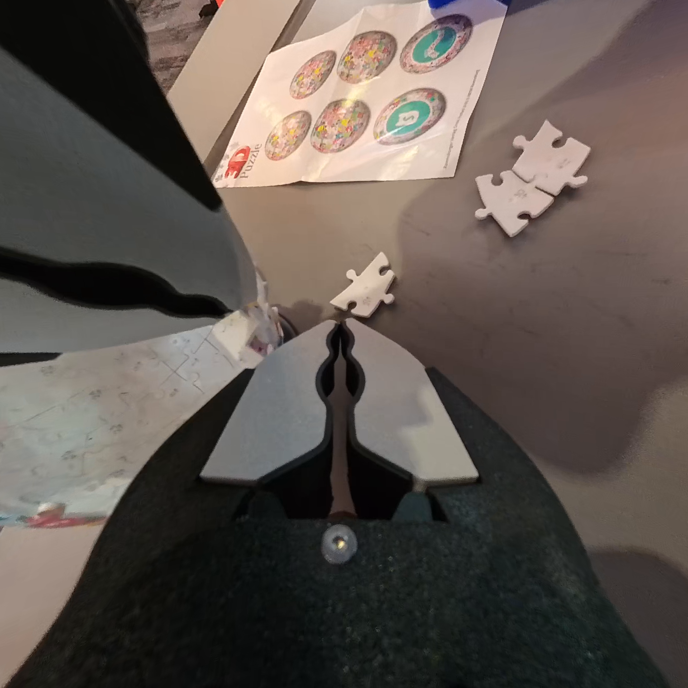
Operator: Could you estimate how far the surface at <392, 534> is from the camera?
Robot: Approx. 2.0 inches
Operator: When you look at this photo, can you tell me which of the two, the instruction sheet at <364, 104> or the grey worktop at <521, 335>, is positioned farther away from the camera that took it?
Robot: The instruction sheet
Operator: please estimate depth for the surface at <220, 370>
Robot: Approx. 7.2 inches
